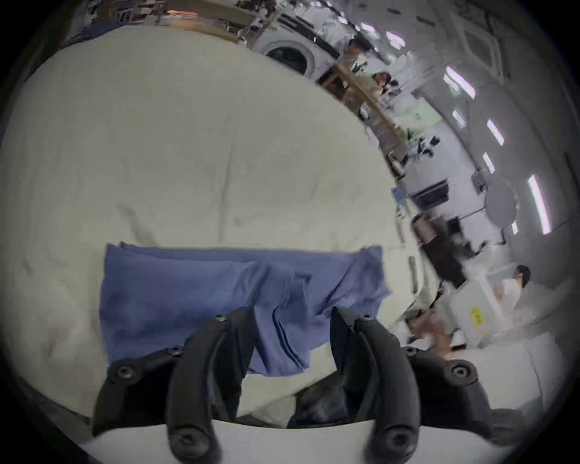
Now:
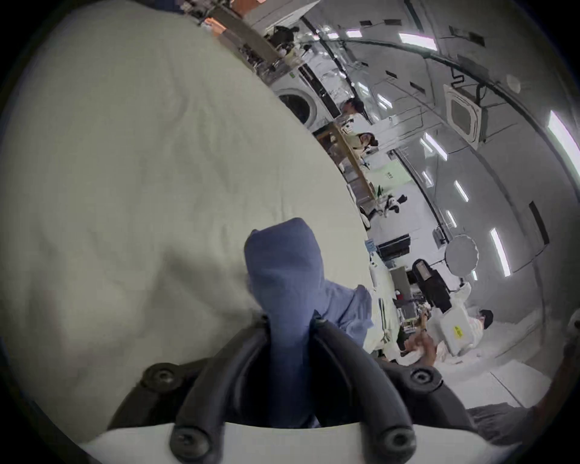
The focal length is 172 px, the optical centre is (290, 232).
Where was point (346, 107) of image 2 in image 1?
[350, 48]
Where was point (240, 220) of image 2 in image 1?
[162, 198]
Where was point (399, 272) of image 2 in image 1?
[439, 222]
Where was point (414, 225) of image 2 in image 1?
[450, 170]
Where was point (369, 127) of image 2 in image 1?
[386, 68]
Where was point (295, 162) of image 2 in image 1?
[271, 110]
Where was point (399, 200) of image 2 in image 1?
[431, 142]
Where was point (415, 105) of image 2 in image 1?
[428, 40]
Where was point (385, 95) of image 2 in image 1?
[394, 33]
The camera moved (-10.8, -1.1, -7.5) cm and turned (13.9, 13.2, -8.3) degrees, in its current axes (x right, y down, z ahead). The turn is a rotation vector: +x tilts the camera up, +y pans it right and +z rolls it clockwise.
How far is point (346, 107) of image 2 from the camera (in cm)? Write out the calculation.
Match in image 1: (350, 48)
Lens distortion: too large to triangulate
Estimated depth ~ 186.2 cm
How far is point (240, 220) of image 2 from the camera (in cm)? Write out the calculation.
Match in image 1: (162, 198)
Lens distortion: too large to triangulate
Estimated depth ~ 20.0 cm
